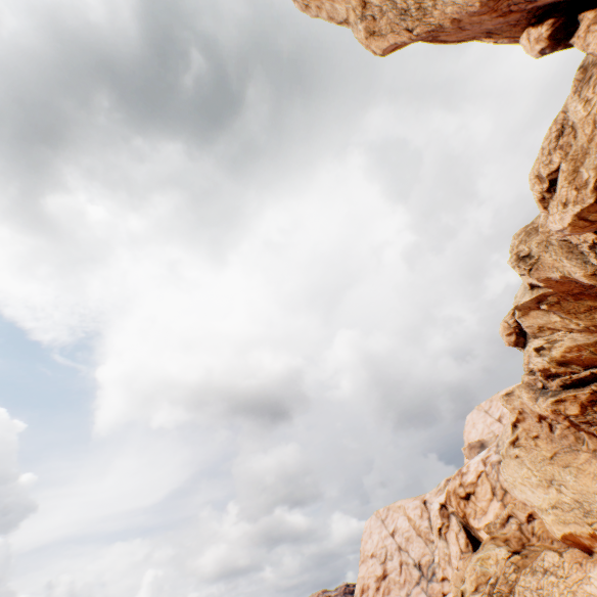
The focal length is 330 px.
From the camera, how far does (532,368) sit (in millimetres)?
30866

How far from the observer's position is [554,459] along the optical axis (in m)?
34.8

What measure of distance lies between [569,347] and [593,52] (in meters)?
22.1

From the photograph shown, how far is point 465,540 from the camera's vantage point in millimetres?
56931

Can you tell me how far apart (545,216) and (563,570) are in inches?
1423

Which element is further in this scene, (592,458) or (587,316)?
(592,458)

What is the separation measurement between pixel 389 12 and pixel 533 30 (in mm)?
6305

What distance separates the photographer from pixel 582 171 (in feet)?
43.0

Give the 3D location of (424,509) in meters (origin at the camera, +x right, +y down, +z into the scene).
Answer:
(29.11, 48.66, 76.94)

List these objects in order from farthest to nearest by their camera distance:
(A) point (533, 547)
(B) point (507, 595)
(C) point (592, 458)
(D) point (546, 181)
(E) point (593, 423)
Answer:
(A) point (533, 547)
(B) point (507, 595)
(C) point (592, 458)
(E) point (593, 423)
(D) point (546, 181)

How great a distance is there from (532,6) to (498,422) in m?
85.5

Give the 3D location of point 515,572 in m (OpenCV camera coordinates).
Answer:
(24.07, 30.40, 37.19)

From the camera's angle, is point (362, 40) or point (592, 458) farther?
point (592, 458)

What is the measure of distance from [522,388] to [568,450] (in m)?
6.56

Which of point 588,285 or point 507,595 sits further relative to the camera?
point 507,595

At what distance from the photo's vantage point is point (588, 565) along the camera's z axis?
32.2 m

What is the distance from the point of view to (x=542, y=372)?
29649 millimetres

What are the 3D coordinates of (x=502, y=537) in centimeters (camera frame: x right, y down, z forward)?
(2645, 3093, 4342)

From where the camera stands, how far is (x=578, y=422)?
1146 inches

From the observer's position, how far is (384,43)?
17.5m

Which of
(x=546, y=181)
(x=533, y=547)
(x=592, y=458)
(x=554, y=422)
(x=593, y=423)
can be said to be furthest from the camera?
(x=533, y=547)

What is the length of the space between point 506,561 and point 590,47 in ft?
163

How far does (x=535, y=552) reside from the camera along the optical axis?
39152 millimetres
